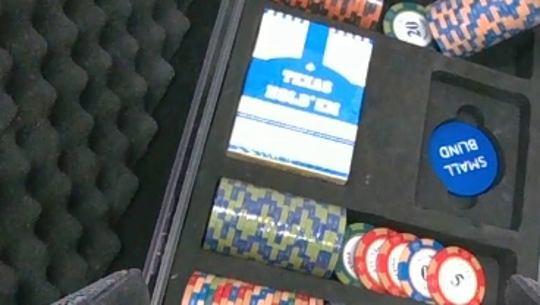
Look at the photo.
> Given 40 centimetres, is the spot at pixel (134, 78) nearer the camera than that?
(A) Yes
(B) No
(A) Yes
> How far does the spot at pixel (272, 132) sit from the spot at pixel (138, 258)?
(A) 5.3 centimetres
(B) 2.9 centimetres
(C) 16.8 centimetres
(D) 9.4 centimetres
(D) 9.4 centimetres
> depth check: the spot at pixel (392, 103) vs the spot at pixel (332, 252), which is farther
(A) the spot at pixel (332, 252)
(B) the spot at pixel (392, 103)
(B) the spot at pixel (392, 103)
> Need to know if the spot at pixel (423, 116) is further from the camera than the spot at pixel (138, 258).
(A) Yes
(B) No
(A) Yes
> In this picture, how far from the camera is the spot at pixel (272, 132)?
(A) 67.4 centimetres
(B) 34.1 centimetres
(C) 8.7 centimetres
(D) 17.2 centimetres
(B) 34.1 centimetres
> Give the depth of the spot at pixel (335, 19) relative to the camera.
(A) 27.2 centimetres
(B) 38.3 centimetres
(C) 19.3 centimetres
(B) 38.3 centimetres
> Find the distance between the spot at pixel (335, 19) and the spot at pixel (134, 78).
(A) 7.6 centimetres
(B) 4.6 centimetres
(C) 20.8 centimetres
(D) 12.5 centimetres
(D) 12.5 centimetres
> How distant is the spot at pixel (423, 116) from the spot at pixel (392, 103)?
2.0 centimetres
